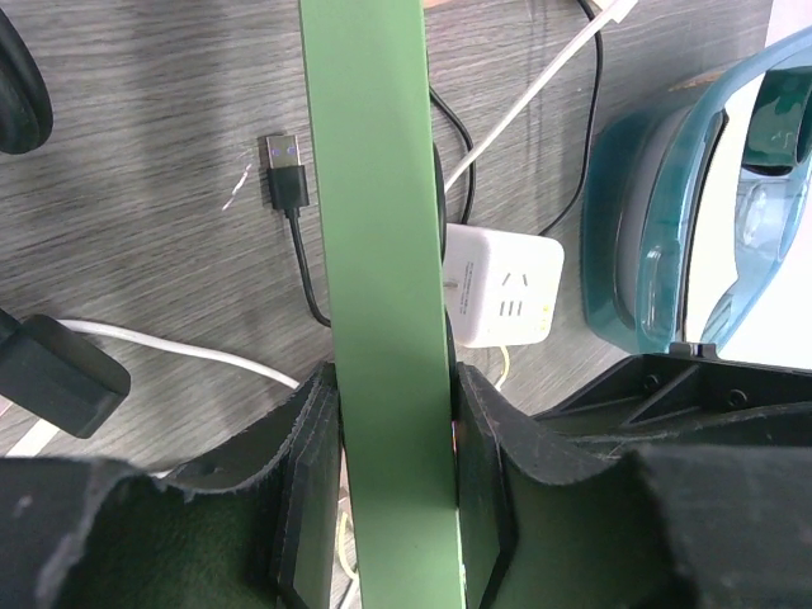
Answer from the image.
If this photo were flipped upside down, would the white adapter located at x=500, y=275 appear below the black USB plug located at x=286, y=176? no
Suppose the wrist-camera picture is spun 180 degrees. Of the white adapter located at x=500, y=275 or the black USB plug located at x=286, y=176, which ends up closer to the image's top? the white adapter
Suppose this picture is shown in a mirrored, selfie-style preview. Does the black USB plug located at x=286, y=176 appear on the left or right side of the white adapter located at x=500, y=275? right
